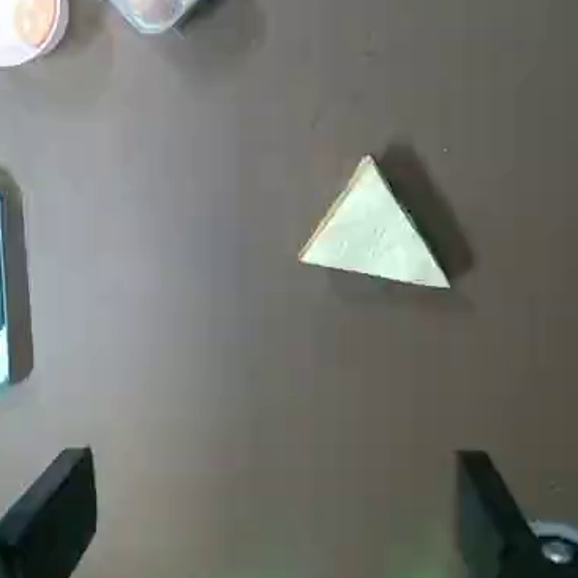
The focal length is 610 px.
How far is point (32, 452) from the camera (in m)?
0.691
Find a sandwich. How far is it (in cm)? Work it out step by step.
Location: (370, 232)
Edge pixels: (332, 206), (448, 282)
Span in the image = √((448 - 332)² + (282 - 206)²) = 139 px
Real span ≈ 13.4 cm
Distance from the camera = focal length · real span / span in the image = 610 · 13.4 / 139 = 58.8 cm
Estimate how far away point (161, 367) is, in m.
0.665
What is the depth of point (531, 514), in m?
0.669
